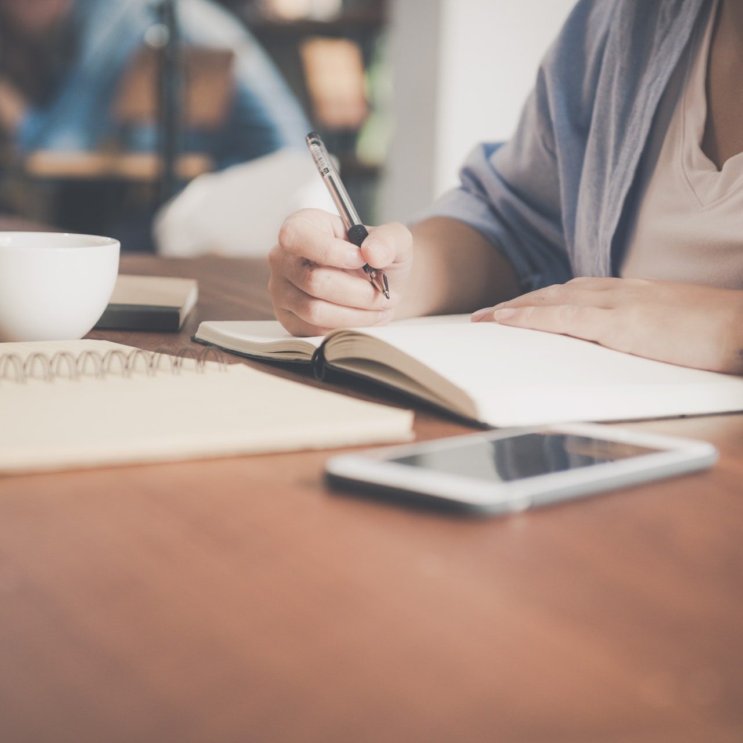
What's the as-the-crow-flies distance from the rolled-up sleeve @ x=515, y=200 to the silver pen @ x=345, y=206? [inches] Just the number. 11.3
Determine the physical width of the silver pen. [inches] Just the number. 0.3
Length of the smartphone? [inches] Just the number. 6.2
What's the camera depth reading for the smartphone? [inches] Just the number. 21.8
